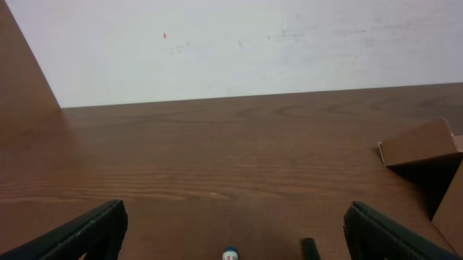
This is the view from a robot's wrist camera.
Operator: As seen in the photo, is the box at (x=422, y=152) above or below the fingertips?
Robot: above
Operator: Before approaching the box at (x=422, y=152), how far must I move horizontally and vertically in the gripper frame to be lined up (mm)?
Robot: 215 to the right, 67 down
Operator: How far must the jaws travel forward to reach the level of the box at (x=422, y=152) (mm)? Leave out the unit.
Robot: 157
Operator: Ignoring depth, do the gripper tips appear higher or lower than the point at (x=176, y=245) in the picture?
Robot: higher
